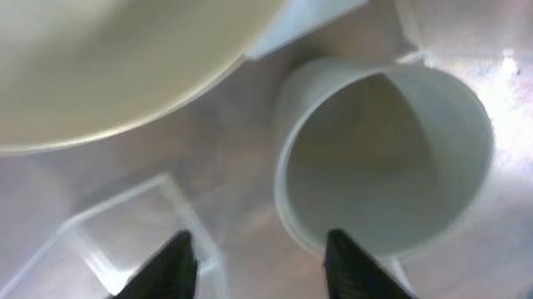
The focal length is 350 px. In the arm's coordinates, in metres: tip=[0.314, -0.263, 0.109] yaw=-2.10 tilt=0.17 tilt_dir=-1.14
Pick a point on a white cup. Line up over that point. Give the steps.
White cup: at (383, 129)
Spot straight below the gripper: (242, 119)
Error right in the picture ≈ 0.079 m
Error up in the picture ≈ -0.001 m
Picture right, in the arm's axes = (cos(yaw), sin(yaw)) = (cos(-2.10), sin(-2.10)) = (-0.505, -0.863)
Picture up, in the arm's axes = (-sin(yaw), cos(yaw)) = (0.863, -0.505)
Move = error right * picture right + error up * picture up = 0.079 * (-0.505, -0.863) + (-0.001) * (0.863, -0.505) = (-0.041, -0.068) m
Target = tip + move = (0.314, -0.263) + (-0.041, -0.068) = (0.273, -0.331) m
Distance to move = sqrt((-0.041)^2 + (-0.068)^2) = 0.079 m
Lined up already (within 0.02 m)? 0.079 >= 0.02, so no
